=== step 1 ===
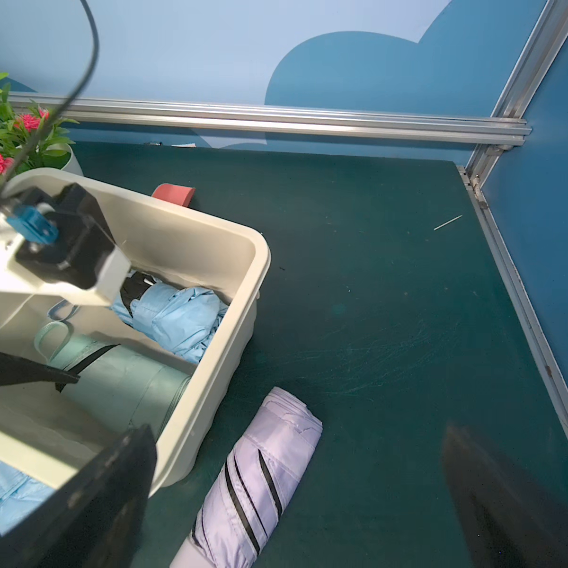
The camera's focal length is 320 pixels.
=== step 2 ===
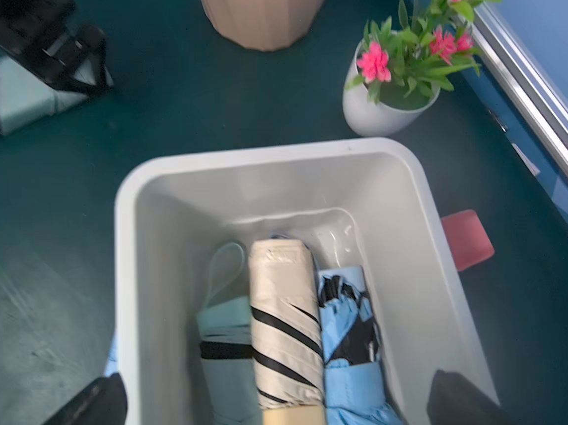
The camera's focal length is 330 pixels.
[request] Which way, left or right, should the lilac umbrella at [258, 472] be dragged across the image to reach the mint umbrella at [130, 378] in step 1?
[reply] Left.
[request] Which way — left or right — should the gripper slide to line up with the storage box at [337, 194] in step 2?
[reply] Right.
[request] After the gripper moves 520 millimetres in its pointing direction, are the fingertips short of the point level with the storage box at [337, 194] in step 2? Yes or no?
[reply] No.
